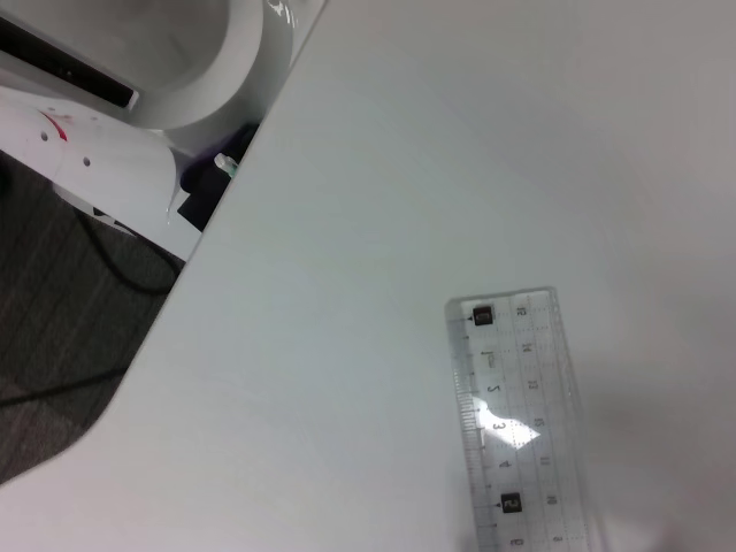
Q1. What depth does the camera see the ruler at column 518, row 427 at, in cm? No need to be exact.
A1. Around 19 centimetres.

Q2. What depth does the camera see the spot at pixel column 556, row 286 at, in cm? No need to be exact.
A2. Around 19 centimetres.

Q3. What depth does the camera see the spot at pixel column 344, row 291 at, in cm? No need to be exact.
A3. Around 20 centimetres.

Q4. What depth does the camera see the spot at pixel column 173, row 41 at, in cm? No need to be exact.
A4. Around 64 centimetres.

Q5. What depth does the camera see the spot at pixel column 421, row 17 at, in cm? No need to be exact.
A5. Around 20 centimetres.

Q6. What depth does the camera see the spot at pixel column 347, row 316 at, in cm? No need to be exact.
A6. Around 20 centimetres.

